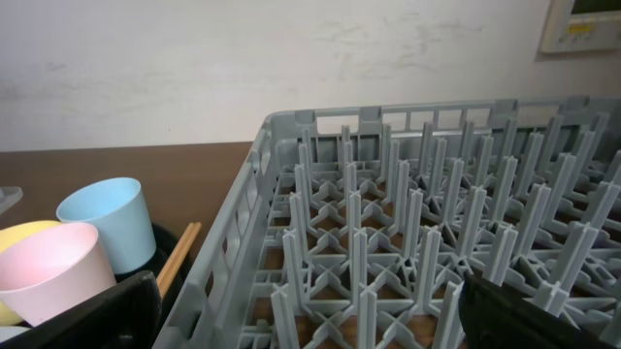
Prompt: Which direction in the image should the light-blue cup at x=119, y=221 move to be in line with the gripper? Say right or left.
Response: right

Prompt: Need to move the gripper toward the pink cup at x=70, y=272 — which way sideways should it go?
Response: left

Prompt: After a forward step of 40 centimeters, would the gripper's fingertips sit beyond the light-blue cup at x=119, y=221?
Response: Yes

